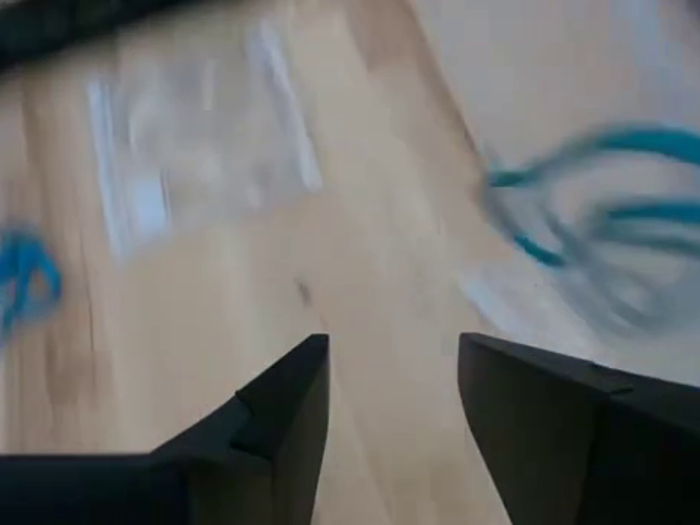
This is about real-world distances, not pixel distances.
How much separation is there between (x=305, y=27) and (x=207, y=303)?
229 mm

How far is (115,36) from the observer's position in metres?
0.405

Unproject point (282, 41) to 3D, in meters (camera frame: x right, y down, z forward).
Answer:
(-0.052, -0.172, 0.382)

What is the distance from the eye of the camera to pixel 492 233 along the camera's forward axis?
0.992 feet

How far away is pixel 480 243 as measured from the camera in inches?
11.84

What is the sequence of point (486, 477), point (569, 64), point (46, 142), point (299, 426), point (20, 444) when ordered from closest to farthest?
point (299, 426) → point (486, 477) → point (20, 444) → point (569, 64) → point (46, 142)

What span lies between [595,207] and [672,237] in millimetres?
46

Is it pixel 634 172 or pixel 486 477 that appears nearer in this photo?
pixel 486 477

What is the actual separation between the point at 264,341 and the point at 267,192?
0.337ft

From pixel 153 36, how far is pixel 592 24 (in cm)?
34.0

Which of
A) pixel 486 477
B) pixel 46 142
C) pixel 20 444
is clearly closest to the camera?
pixel 486 477

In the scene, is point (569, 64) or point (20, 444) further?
point (569, 64)

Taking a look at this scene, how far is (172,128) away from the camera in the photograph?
14.33 inches

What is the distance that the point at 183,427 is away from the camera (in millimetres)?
283

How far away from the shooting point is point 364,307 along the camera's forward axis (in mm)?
296

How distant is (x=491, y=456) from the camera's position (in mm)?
89

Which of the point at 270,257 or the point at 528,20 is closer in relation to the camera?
the point at 270,257

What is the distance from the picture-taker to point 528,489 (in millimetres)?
75

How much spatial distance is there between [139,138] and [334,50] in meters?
0.160

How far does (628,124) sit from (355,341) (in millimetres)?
226

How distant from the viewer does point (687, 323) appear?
26.8 centimetres

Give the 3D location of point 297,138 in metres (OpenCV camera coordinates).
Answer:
(-0.037, -0.088, 0.347)

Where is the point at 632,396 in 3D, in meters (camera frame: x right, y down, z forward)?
(0.036, 0.017, 0.061)
